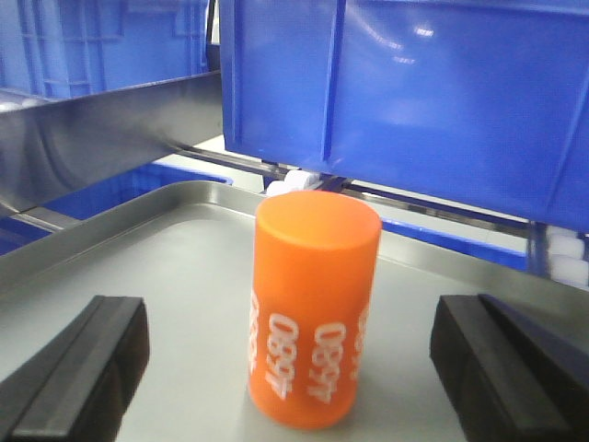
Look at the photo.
In the real scene, pixel [376, 179] and pixel [70, 356] are separated by 14 inches, point to point.
From the viewpoint of this photo, pixel [168, 424] is 7 inches away.
Of pixel [420, 40] and pixel [500, 294], the lower depth value goes to pixel [500, 294].
The segment joining pixel [420, 40] and pixel [572, 238] has a length of 8 inches.
The camera sees pixel [478, 79] at a depth of 14 inches.
The camera is separated from pixel [70, 356] by 3 inches.
From where the picture was taken, pixel [376, 179] is about 17 inches away.
